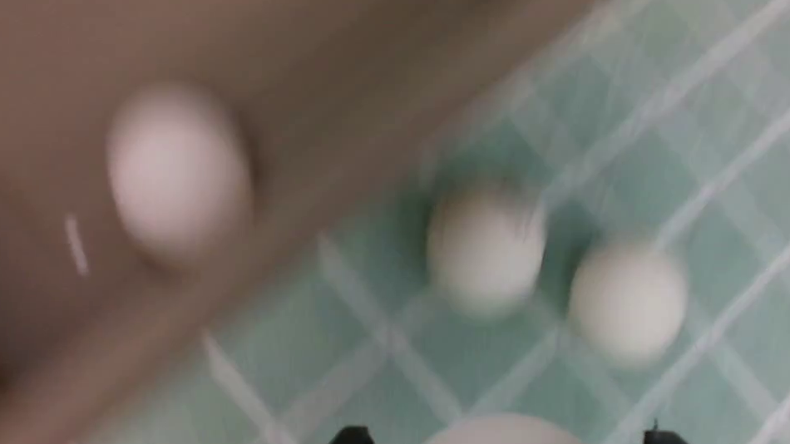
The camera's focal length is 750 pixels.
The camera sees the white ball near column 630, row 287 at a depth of 26.5 cm.
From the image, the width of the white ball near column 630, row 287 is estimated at 4.3 cm.
